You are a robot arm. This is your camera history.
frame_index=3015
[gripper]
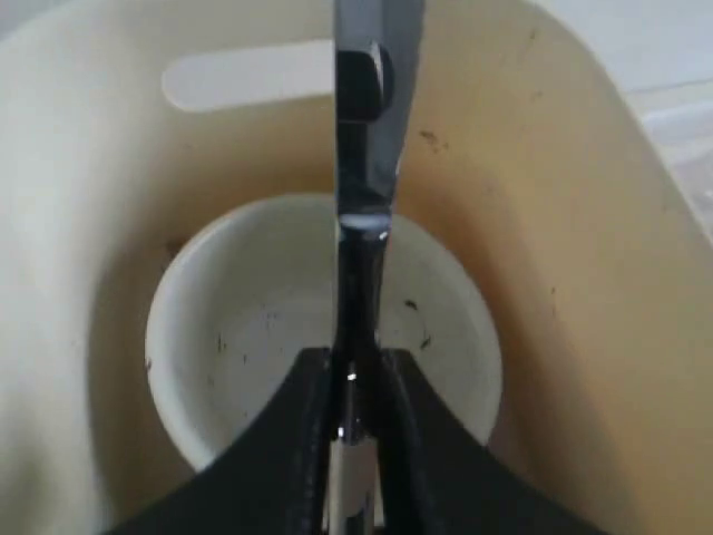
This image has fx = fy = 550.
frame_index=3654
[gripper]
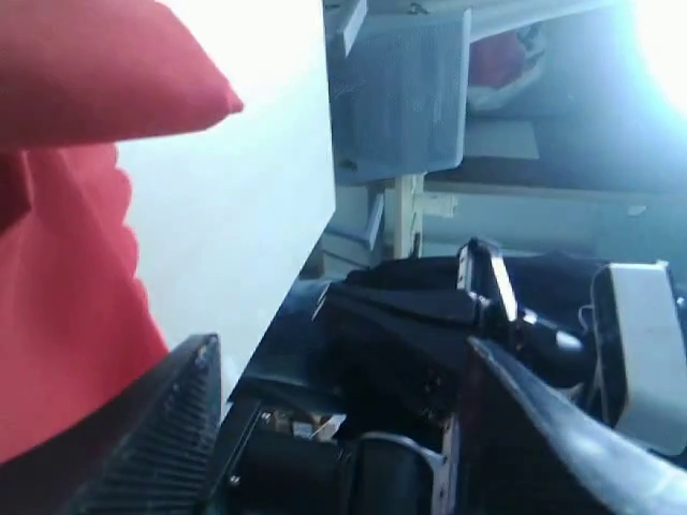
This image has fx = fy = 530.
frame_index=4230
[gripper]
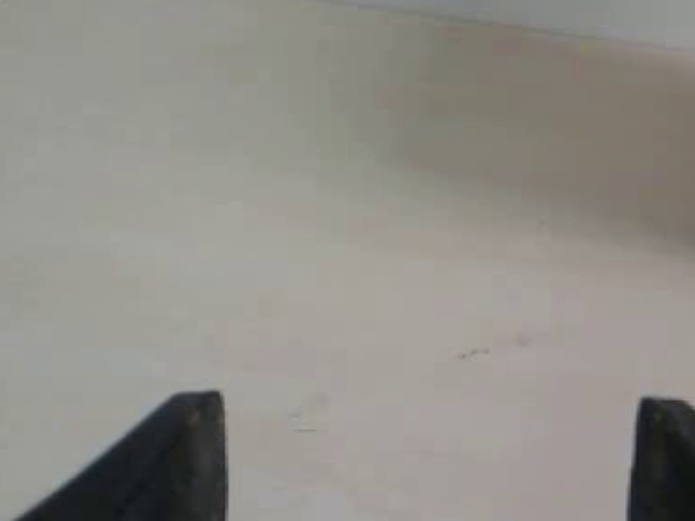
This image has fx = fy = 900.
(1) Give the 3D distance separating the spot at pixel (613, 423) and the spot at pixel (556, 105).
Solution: 10 in
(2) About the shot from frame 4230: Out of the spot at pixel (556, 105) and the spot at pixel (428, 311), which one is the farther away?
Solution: The spot at pixel (556, 105)
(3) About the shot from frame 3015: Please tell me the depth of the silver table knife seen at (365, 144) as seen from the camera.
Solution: 4 in
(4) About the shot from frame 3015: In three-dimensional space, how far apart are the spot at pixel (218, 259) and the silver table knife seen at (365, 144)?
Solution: 5 in
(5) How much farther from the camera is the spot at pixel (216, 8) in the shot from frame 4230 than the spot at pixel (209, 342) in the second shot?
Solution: 22 in
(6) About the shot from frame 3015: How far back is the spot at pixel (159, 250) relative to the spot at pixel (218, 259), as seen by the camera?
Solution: 2 in
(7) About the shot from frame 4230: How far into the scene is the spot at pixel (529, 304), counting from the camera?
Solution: 16 in
